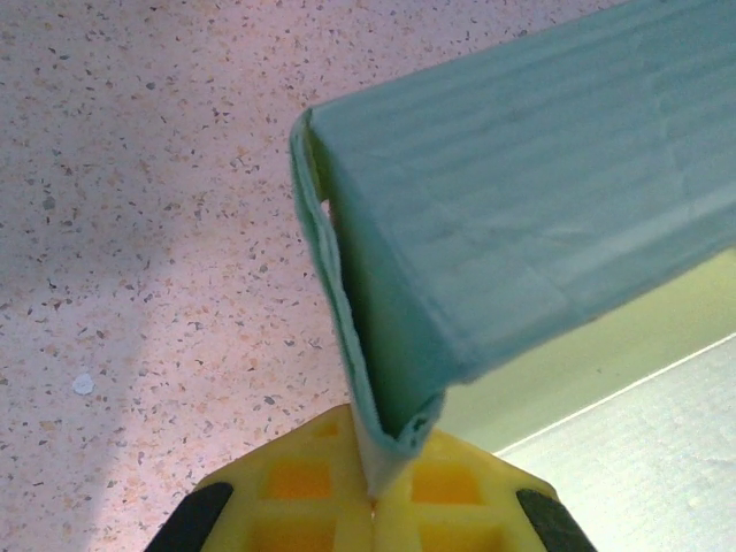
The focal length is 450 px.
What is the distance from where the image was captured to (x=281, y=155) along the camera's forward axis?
0.205m

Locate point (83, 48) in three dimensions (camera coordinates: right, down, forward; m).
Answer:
(-0.115, -0.092, 0.179)

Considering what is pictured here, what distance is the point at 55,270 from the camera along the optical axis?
0.564ft

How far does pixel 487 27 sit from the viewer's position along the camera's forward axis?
0.818 ft

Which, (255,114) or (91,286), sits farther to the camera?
(255,114)

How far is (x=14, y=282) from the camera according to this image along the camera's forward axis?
0.548ft

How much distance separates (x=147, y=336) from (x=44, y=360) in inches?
1.45

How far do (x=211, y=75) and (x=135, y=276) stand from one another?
0.093 meters

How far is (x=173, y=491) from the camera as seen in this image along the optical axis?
0.596 feet

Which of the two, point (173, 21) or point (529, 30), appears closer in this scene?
point (173, 21)

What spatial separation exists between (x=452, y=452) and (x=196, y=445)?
0.485 feet

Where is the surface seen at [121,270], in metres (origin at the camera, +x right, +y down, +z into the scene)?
(-0.100, -0.002, 0.180)

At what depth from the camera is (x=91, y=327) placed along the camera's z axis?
17.5 cm

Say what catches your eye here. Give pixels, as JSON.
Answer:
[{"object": "paper box", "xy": [518, 196]}]

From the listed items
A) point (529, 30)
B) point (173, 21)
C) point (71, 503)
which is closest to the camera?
point (71, 503)

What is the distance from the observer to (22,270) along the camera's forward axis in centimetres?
16.8

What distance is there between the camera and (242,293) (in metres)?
0.196

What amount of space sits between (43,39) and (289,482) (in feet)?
0.655
